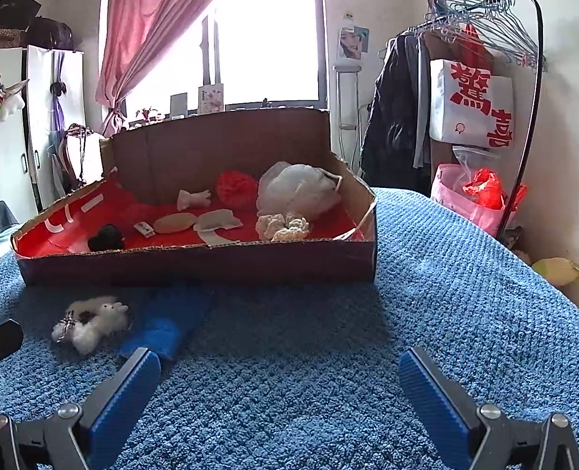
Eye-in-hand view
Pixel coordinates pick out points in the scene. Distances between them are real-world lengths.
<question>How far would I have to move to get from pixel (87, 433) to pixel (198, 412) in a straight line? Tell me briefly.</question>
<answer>Best guess: 3.1 in.</answer>
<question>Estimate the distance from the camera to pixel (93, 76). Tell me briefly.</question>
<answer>64.0 in or so.</answer>
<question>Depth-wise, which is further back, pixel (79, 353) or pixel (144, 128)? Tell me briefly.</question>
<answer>Pixel (144, 128), I'd say.</answer>
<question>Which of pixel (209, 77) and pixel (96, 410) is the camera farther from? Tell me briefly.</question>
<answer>That would be pixel (209, 77).</answer>
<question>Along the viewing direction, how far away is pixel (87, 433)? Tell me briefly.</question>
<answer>Around 1.9 in.</answer>
